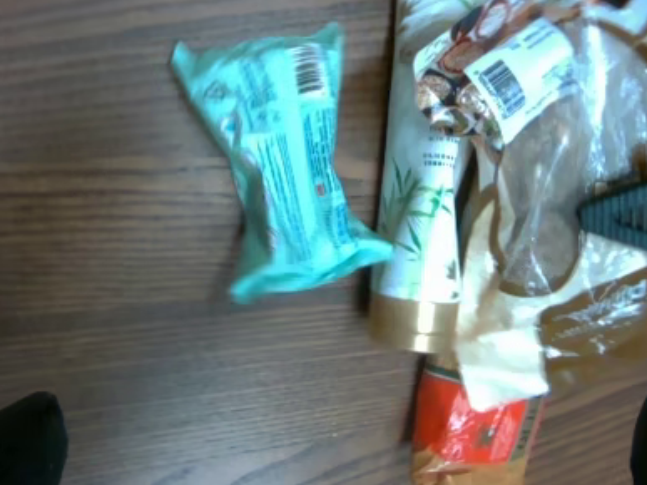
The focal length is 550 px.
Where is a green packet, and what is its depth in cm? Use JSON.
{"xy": [261, 86], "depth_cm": 25.1}
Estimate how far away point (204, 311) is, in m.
0.283
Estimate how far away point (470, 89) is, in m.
0.250
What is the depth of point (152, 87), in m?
0.260
